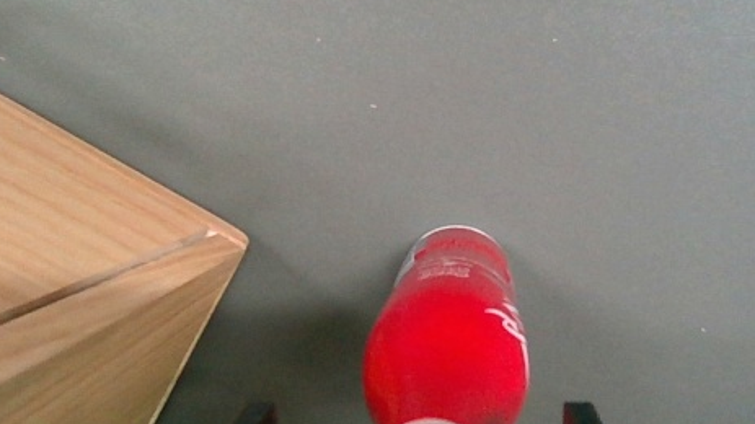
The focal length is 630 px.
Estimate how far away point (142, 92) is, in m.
0.292
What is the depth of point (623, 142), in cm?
29.2
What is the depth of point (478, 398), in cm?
16.3
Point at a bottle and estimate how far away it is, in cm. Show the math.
Position in the image: (445, 356)
Edge pixels: (369, 407), (519, 411)
Apparent size = √((519 - 369)² + (411 - 407)²) = 150 px
Physical size ≈ 4.3 cm
Depth = focal length × physical size / apparent size = 630 × 4.3 / 150 = 18.1 cm
